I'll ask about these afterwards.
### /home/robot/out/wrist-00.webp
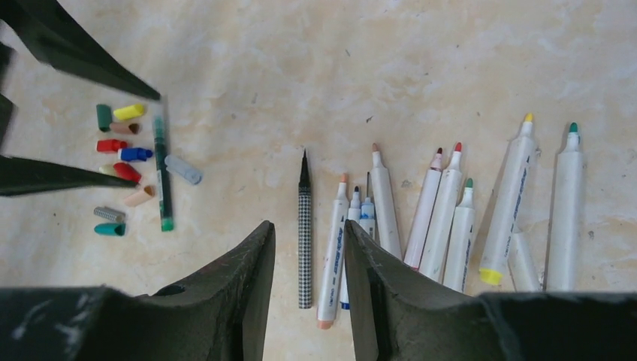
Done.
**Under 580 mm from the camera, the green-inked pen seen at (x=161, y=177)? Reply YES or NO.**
YES.

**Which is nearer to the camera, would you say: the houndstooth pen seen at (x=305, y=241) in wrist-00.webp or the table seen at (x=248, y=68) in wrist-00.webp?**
The houndstooth pen.

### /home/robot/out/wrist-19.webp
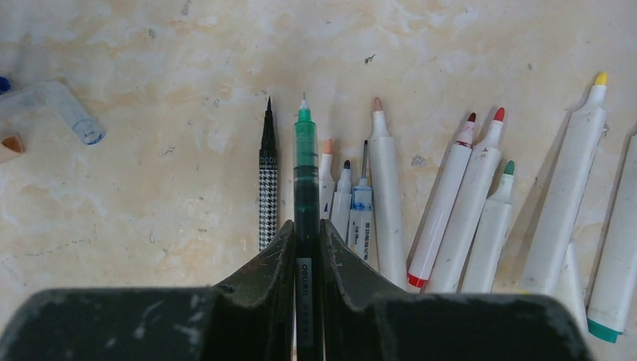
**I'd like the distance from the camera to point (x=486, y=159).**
149 mm.

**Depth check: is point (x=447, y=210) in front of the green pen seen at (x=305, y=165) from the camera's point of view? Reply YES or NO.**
NO.

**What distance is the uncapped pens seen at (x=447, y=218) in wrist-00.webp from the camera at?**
212 mm.

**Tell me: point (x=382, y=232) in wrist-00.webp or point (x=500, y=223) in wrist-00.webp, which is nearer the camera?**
Point (x=500, y=223) in wrist-00.webp.

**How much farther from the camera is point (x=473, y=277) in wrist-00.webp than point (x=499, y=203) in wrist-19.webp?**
58 mm.

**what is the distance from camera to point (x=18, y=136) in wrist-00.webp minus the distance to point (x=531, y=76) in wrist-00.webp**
204 mm.

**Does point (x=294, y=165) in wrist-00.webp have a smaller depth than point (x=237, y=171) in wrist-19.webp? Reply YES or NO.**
NO.

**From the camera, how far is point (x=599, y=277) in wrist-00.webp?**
185 mm.

